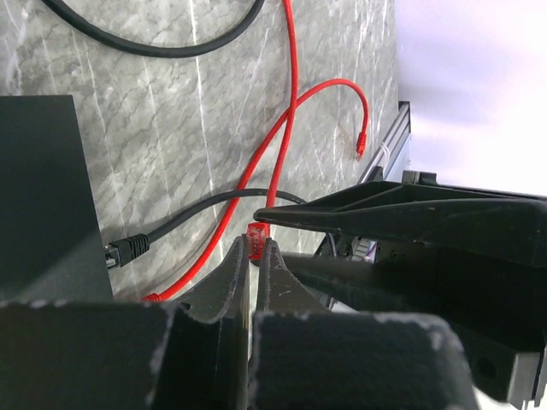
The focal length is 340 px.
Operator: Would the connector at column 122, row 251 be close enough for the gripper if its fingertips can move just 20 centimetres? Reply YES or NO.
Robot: YES
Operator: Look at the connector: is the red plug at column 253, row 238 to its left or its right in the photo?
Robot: right
